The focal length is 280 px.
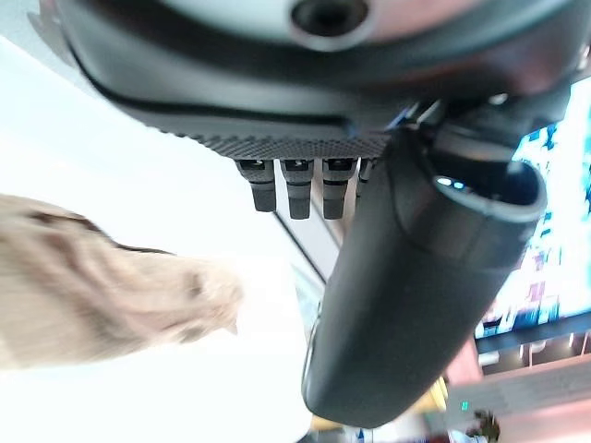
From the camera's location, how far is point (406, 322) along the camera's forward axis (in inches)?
2.57

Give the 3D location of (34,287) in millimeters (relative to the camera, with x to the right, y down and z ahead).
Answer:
(-147, 29, 149)

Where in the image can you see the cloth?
(101, 287)

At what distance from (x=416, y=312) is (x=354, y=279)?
0.053 feet

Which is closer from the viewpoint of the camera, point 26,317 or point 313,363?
point 313,363

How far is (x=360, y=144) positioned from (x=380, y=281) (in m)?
0.035

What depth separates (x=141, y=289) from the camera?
20.4 cm

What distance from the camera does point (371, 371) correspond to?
0.078 meters

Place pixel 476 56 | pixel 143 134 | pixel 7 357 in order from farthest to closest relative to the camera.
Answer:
pixel 143 134 > pixel 7 357 > pixel 476 56

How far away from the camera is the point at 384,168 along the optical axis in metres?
0.062

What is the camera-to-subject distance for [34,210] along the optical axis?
0.533 ft

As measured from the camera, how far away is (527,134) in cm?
6.3

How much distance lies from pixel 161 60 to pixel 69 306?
0.174m

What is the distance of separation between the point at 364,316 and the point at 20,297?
0.590 ft

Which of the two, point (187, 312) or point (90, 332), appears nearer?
point (90, 332)

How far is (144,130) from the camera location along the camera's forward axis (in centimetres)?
28.1

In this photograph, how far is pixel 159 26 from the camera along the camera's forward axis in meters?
0.042

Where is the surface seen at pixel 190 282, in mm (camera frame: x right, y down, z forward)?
(-108, 45, 254)
